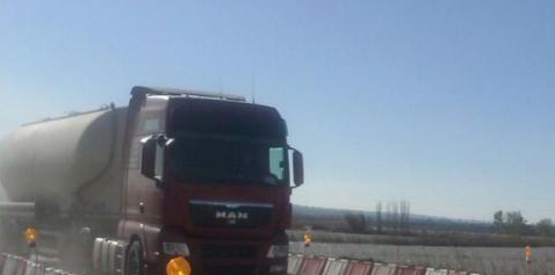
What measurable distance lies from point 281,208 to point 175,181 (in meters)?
2.23

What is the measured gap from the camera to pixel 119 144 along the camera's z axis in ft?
76.2

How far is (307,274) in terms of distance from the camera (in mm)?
32309

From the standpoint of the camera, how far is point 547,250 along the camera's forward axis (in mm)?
71879

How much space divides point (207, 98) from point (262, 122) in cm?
120

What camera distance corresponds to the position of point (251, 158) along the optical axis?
20141 millimetres

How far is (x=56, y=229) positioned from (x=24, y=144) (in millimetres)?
3726

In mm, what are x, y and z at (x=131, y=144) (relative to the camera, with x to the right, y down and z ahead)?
(-3079, 154, 21969)

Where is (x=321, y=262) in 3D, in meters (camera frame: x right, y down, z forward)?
(1.37, 3.95, 32.15)

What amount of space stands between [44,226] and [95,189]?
14.2 feet

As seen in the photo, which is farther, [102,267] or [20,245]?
[20,245]

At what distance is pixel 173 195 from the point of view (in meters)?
19.4

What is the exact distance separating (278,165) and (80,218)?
6.77 m

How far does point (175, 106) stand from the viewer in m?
19.9

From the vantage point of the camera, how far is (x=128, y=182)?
21676mm

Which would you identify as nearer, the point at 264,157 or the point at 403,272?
the point at 264,157

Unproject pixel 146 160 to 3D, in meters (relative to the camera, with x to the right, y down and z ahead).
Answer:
(-2.45, 0.44, 19.49)

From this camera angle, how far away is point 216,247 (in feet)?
64.9

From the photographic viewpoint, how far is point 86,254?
977 inches

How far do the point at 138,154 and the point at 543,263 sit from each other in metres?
21.3
